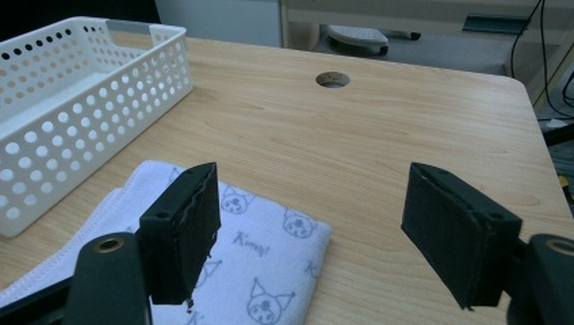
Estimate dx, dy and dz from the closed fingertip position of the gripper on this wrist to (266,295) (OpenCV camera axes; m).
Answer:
(-0.021, 0.075, 0.067)

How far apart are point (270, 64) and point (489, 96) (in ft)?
1.022

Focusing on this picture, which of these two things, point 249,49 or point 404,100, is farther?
point 249,49

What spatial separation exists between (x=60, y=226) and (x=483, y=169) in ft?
1.283

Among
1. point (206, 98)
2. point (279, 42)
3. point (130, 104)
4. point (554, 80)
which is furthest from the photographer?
point (279, 42)

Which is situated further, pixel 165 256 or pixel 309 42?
pixel 309 42

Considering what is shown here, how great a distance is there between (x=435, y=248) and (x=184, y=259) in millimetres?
67

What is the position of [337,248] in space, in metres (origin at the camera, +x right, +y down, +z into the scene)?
(0.040, 0.067, 0.227)

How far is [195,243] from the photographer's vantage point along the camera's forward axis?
7.7cm

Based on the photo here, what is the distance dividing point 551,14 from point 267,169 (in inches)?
52.48

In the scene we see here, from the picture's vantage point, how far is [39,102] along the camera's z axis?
40.8 centimetres

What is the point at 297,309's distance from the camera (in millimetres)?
177

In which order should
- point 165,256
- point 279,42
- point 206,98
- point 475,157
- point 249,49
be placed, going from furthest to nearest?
point 279,42 → point 249,49 → point 206,98 → point 475,157 → point 165,256

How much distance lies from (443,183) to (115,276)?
0.266 feet

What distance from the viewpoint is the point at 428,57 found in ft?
5.729

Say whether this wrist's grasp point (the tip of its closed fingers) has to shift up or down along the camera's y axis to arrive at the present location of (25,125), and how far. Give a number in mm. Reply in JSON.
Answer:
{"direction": "up", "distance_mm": 35}

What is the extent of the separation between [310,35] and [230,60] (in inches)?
57.14

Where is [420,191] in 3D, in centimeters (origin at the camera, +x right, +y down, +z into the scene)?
(4.0, 0.9, 8.8)

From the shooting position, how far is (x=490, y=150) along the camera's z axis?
30.0 centimetres

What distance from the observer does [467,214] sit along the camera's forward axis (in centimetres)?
6.9

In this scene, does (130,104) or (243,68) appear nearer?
(130,104)

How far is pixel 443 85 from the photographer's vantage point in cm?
40.0

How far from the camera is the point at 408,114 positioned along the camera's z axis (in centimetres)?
35.4

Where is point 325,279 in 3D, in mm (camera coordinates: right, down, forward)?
(28, 84, 209)

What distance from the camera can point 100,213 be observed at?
0.757 feet

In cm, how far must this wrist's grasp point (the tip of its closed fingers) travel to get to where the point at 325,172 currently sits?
17.7

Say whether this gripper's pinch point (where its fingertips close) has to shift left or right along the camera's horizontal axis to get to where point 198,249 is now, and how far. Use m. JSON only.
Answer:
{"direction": "left", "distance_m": 0.033}
